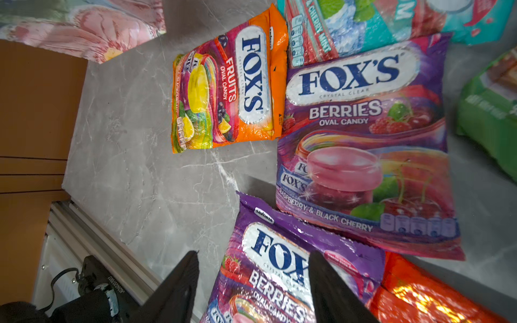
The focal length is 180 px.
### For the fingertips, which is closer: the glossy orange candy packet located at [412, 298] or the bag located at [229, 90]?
The glossy orange candy packet.

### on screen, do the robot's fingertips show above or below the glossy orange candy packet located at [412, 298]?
Above.

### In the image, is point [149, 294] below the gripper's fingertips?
Yes.

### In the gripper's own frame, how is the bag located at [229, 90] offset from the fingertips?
2.3 cm to the left, 5.9 cm up, 14.8 cm forward.

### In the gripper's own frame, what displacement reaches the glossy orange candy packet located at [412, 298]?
11.6 cm to the right, 5.7 cm down, 1.1 cm forward.

